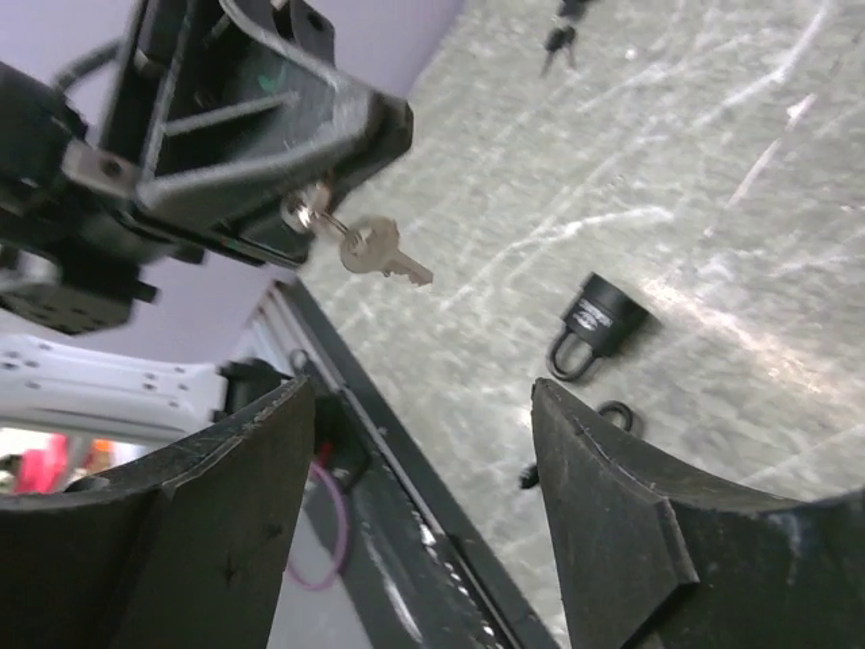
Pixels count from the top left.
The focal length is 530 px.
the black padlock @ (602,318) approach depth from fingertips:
18.6 centimetres
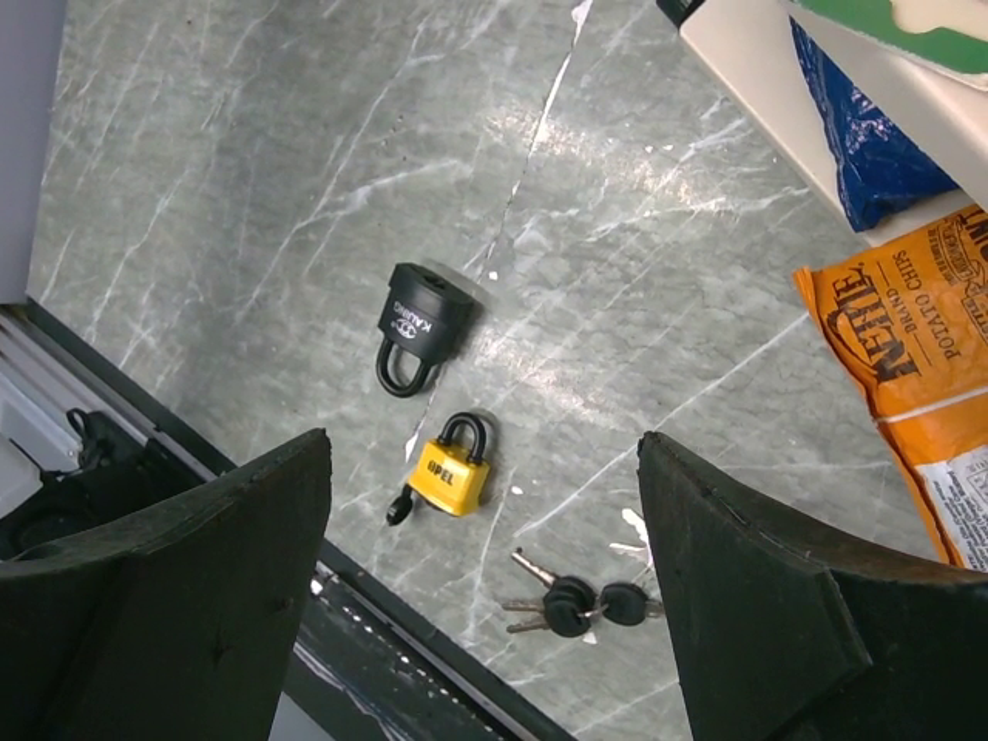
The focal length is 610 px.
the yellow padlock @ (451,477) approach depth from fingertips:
11.6 centimetres
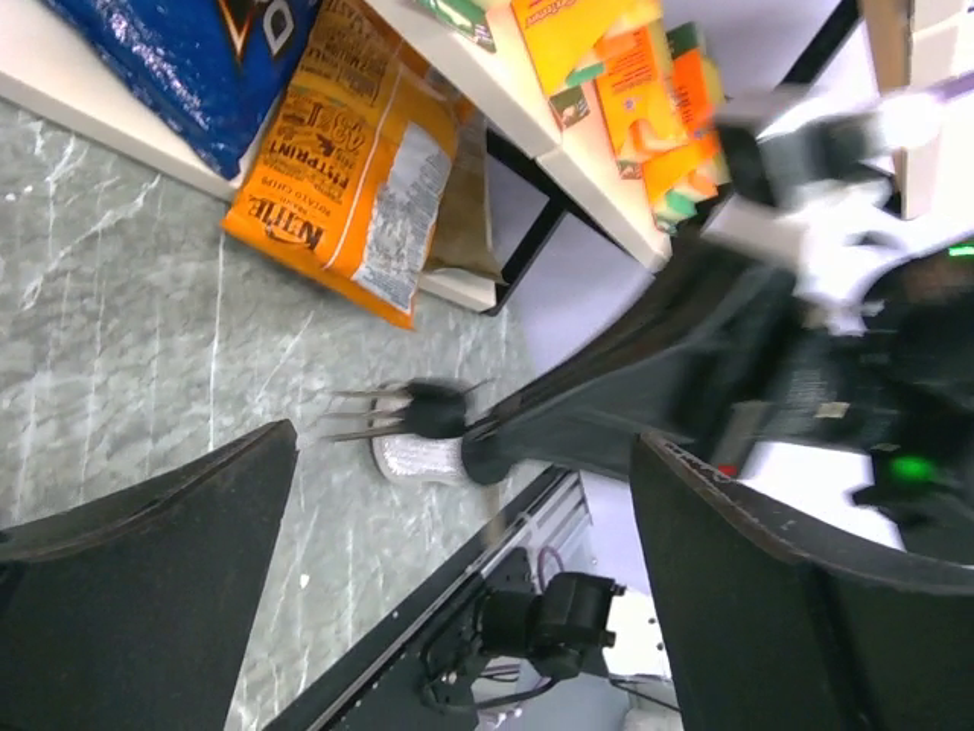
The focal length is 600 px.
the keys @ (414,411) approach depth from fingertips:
5.4 centimetres
